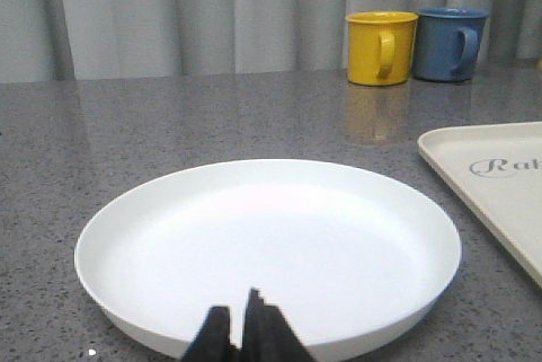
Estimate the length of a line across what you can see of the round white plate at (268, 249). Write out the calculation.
Real size ≈ 16.9 cm
Edge pixels: (75, 251), (457, 268)
Apparent size = √((457 - 75)² + (268 - 251)²) = 382 px
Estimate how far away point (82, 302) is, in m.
0.26
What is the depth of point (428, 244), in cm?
27.0
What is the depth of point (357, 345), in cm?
20.1
